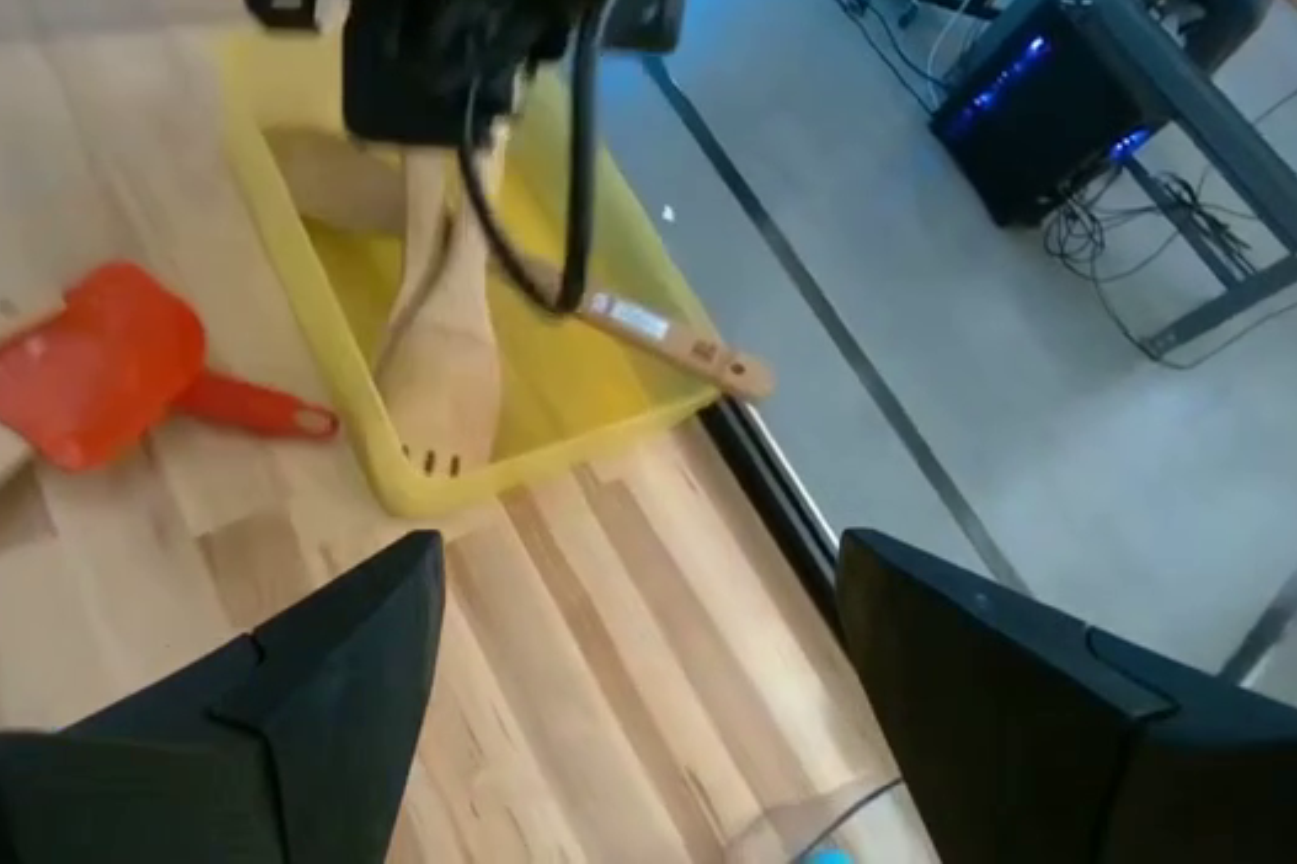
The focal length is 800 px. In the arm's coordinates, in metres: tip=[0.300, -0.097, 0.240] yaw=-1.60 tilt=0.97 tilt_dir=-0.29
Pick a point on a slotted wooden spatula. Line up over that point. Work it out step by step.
Slotted wooden spatula: at (441, 375)
Where the gripper would land: (377, 798)
Error right in the image ≈ 0.000 m
Error up in the image ≈ 0.178 m
Image right, in the arm's axes = (cos(yaw), sin(yaw)) = (cos(-1.60), sin(-1.60)) = (-0.029, -1.000)
Image up, in the arm's axes = (-sin(yaw), cos(yaw)) = (1.000, -0.029)
Move = error right × image right + error up × image up = 0.000 × (-0.029, -1.000) + 0.178 × (1.000, -0.029) = (0.178, -0.005) m
Target = tip + move = (0.300, -0.097) + (0.178, -0.005) = (0.478, -0.102) m
Distance to move = √(0.178² + (-0.005)²) = 0.178 m
Lined up already (within 0.02 m)? 0.178 ≥ 0.02, so no
